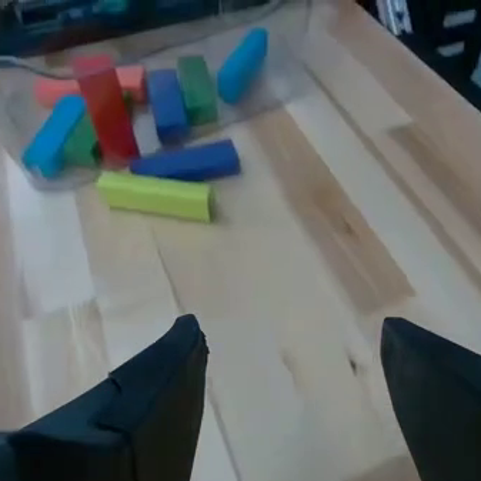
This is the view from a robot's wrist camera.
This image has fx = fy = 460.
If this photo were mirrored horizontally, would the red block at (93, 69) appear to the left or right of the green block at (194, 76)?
right
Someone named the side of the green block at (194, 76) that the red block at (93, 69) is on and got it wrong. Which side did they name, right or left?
right
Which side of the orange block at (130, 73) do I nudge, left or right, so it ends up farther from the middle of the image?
right
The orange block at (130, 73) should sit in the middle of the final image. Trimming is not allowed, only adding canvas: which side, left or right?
left
